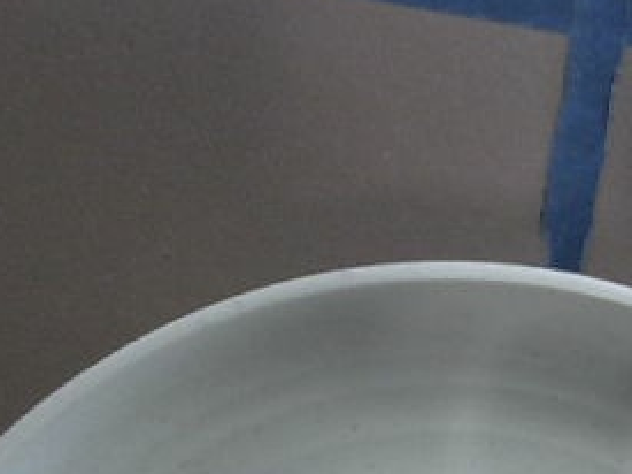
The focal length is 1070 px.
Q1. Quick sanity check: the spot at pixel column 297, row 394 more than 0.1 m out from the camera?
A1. Yes.

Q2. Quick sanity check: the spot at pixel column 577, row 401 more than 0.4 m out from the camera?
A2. No.

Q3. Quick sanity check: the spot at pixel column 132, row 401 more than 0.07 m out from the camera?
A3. Yes.

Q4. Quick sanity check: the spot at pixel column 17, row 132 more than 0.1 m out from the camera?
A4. Yes.

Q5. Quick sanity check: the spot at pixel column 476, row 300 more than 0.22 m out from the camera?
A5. No.

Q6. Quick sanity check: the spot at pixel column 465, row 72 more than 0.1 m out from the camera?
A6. Yes.

